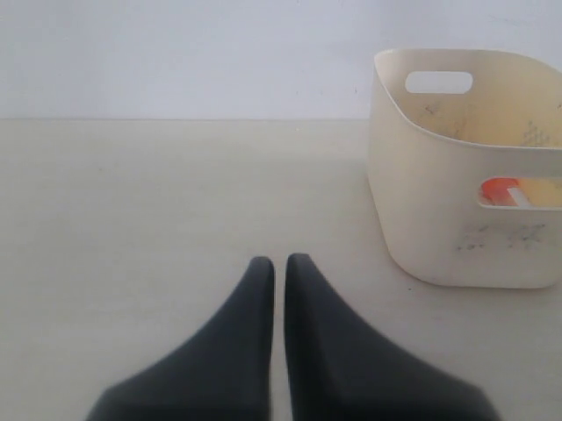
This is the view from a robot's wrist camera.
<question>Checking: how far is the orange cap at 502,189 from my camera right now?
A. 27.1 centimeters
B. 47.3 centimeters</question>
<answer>B.</answer>
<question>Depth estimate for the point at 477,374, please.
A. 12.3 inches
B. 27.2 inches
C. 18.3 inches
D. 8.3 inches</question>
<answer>A.</answer>
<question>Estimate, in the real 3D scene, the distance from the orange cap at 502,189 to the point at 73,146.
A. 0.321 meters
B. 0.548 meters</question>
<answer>B.</answer>
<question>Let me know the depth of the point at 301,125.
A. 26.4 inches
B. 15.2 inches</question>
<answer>A.</answer>
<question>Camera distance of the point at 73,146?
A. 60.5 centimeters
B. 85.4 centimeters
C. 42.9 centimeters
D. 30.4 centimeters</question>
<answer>A.</answer>
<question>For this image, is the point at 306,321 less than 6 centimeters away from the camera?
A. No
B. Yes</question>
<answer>A.</answer>
